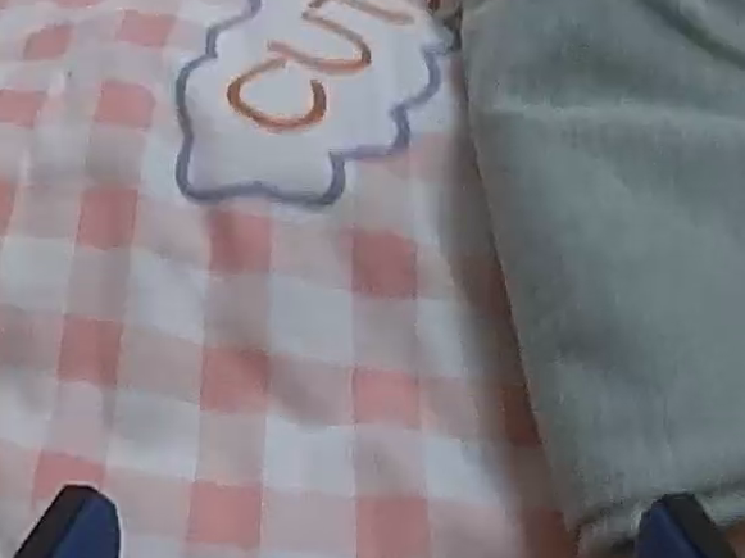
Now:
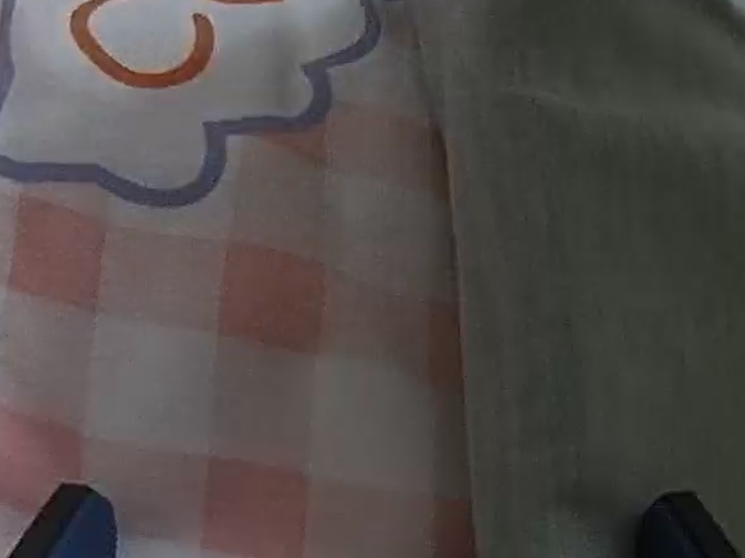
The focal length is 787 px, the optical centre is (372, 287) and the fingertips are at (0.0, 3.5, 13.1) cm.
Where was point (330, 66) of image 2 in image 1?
[407, 108]
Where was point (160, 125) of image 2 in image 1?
[299, 155]
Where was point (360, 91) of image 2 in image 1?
[431, 125]
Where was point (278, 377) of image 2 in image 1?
[392, 311]
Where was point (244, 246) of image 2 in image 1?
[363, 231]
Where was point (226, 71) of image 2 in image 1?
[337, 117]
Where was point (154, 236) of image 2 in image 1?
[304, 226]
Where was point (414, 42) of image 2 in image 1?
[465, 84]
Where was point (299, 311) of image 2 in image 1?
[402, 270]
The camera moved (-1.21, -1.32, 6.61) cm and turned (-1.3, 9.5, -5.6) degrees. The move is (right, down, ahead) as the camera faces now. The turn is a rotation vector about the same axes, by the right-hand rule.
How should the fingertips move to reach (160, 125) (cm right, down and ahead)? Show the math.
Match in image 1: (299, 155)
Lens distortion: too large to triangulate
Depth by eye: about 13.1 cm
Right of the camera: about -3.7 cm
Down from the camera: about -2.8 cm
Offset = (right, down, depth) - fingertips = (-3.7, -2.8, 13.1) - (0.0, 3.5, 13.1) = (-3.7, -6.3, 0.0) cm
Between the fingers? no
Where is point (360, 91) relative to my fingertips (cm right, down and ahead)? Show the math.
Match in image 1: (431, 125)
Lens distortion: small
Without the rotation = (431, 125) rotated by (1.3, -9.5, 5.6) degrees = (317, 107)
Shift in x = 317 - 360 = -43 px
Pixels from centre = 317 - 372 = -55 px
Depth = (focal length * move right - pixels from centre * move ahead) / shift = (787 * (-1.21) - (-55) * 6.61) / (-43) = (-952.27 - (-363.55)) / (-43) = -588.72 / (-43) = 13.7 cm
Right of the camera = (x - centre x) * depth / focal length = (360 - 372) * 13.7 / 787 = -0.2 cm
Down from the camera = (y - centre y) * depth / focal length = (91 - 287) * 13.7 / 787 = -3.4 cm
Offset = (right, down, depth) - fingertips = (-0.2, -3.4, 13.7) - (0.0, 3.5, 13.1) = (-0.2, -6.9, 0.6) cm
Between the fingers? no
